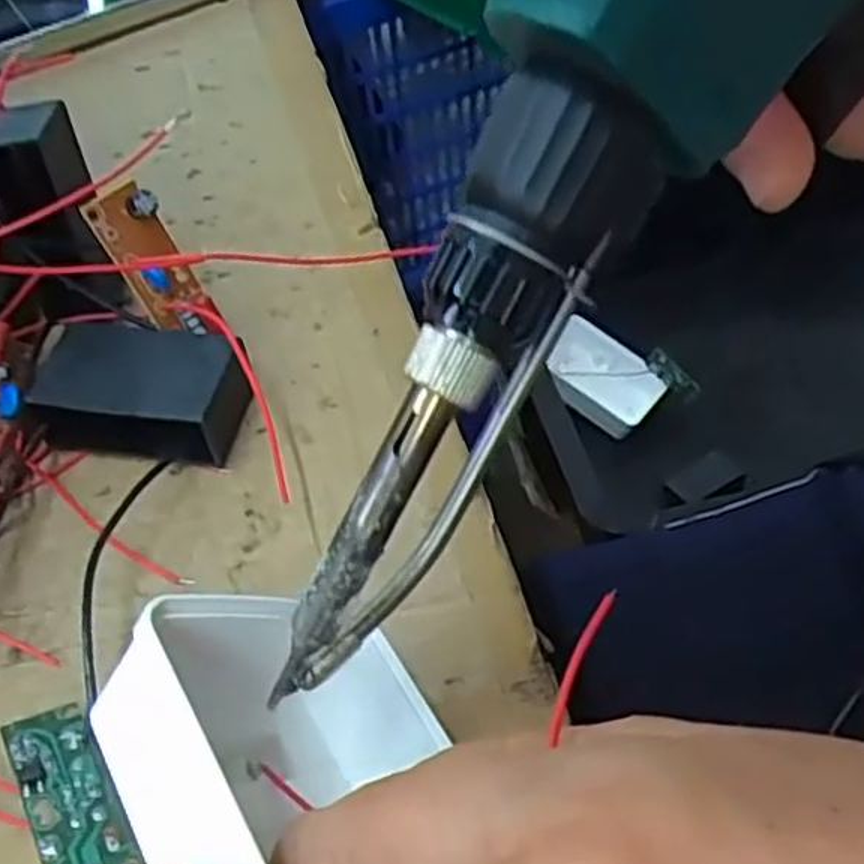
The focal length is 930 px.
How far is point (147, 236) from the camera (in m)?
0.232
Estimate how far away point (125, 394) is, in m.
0.221
